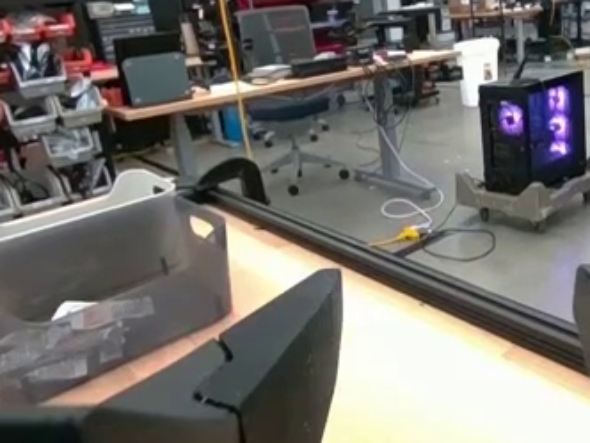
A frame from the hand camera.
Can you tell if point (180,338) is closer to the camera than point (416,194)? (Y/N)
Y
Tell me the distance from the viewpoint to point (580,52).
4.23 metres
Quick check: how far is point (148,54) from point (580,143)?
1.91 metres
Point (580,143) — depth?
2.47 metres
